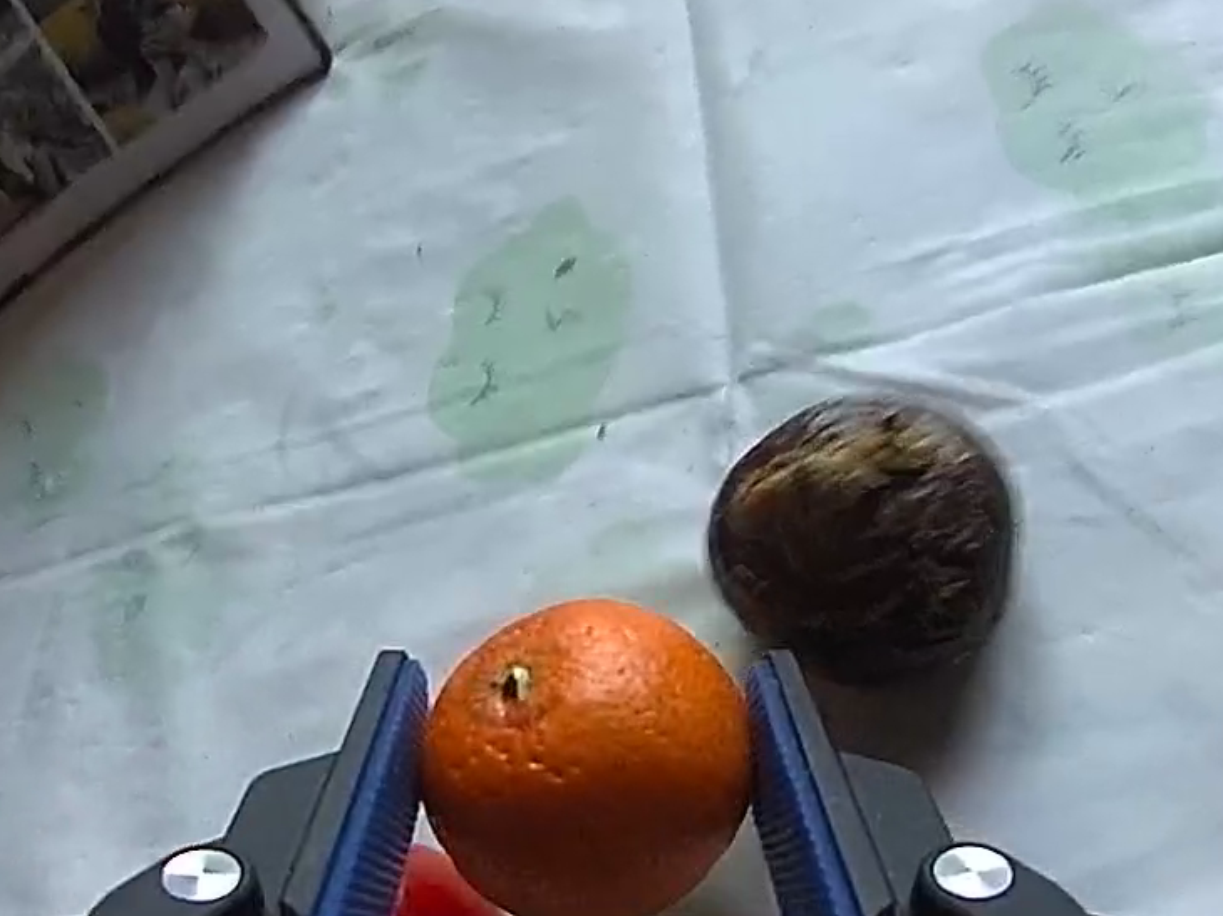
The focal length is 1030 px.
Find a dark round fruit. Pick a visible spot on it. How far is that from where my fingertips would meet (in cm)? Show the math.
Where the fingertips would meet: at (583, 710), depth ≈ 12.9 cm
Dark round fruit: at (861, 531), depth ≈ 12.3 cm
Forward = object depth − fingertip depth = 12.3 − 12.9 = -0.6 cm
Right of the fingertips ≈ 3.4 cm
Down from the fingertips ≈ -2.4 cm
Distance = √(forward² + right² + down²) = √((-0.6)² + 3.4² + (-2.4)²) = 4.2 cm
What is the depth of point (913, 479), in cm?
12.6
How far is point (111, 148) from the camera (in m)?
0.331
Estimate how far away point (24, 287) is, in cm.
34.5
